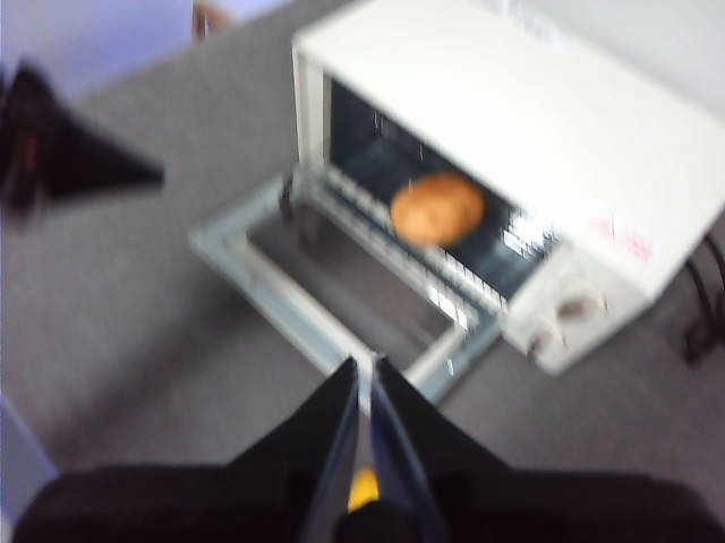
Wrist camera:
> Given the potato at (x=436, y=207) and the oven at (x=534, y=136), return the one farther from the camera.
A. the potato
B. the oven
A. the potato
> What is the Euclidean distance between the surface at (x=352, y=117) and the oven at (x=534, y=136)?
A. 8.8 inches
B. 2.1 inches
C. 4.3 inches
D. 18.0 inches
A. 8.8 inches
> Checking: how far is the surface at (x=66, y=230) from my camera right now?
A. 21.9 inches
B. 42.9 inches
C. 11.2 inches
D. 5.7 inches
A. 21.9 inches
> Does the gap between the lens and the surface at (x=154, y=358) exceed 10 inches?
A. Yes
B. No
A. Yes
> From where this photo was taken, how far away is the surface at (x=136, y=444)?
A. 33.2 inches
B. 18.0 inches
B. 18.0 inches
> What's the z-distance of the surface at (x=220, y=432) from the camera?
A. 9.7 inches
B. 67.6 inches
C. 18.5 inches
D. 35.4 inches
C. 18.5 inches
